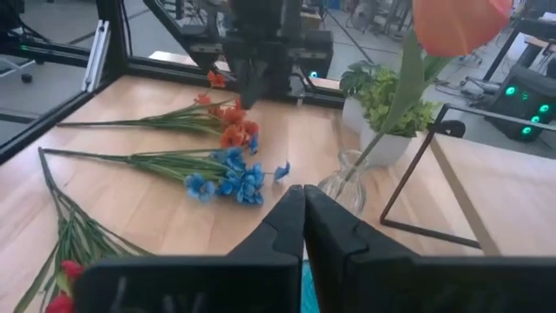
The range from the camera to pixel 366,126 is 19.0 in.
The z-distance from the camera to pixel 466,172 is 9.6 in.
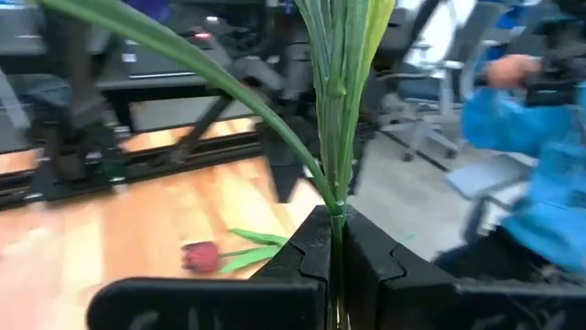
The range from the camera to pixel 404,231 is 64.7 in.
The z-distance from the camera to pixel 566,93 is 21.5 in.
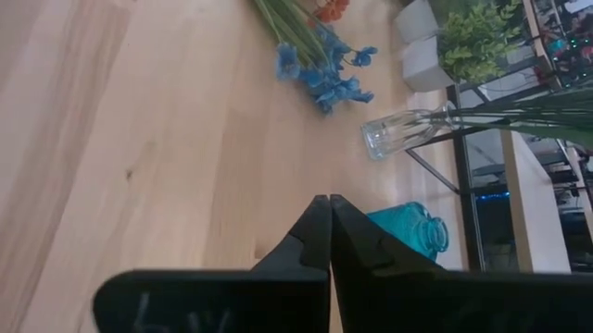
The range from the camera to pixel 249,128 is 11.1 in.
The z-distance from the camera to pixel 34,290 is 6.3 in.
